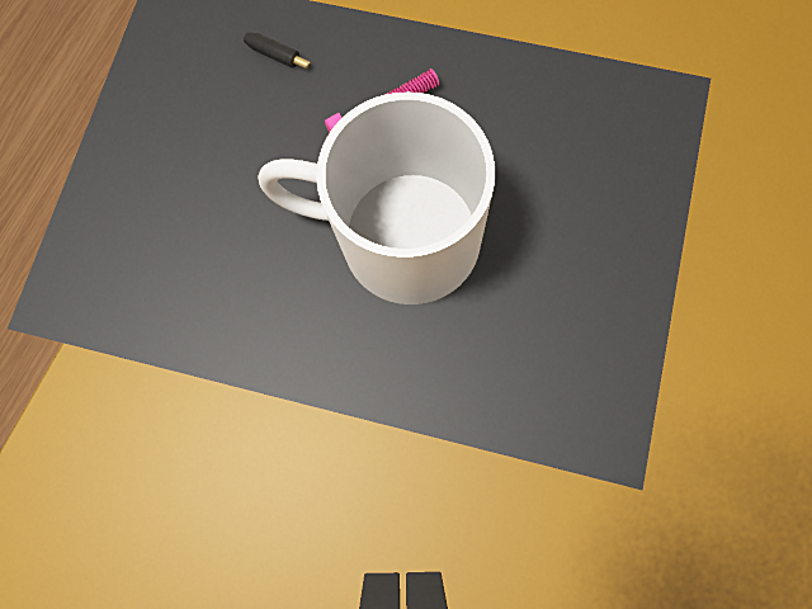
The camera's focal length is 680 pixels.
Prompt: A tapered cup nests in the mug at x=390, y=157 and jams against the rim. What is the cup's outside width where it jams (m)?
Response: 0.080

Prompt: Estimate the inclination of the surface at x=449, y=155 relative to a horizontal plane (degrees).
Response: 90

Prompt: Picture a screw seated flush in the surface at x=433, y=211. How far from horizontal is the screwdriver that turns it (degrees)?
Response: 90

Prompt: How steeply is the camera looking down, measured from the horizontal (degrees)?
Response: 76

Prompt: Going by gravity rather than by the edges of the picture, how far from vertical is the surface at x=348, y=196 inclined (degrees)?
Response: 0

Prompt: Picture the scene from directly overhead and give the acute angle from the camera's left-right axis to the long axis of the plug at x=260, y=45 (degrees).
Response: 28

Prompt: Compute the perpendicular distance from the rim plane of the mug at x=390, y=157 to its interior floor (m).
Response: 0.090

